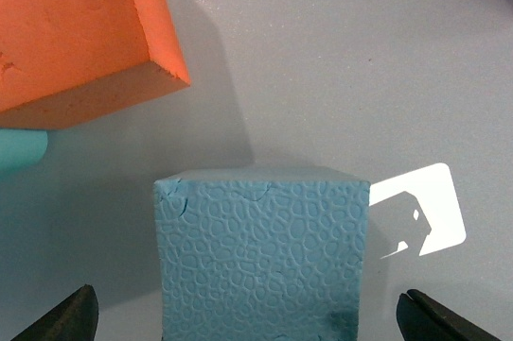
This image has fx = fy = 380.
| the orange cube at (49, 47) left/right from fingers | 5.4 centimetres left. |
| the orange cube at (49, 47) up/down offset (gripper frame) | 5.9 centimetres up. |
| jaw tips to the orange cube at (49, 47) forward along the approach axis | 3.8 centimetres. |
